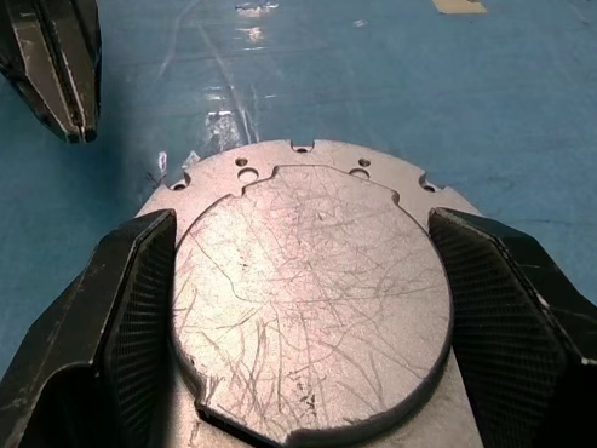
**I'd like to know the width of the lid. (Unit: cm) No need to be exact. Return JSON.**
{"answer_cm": 5}

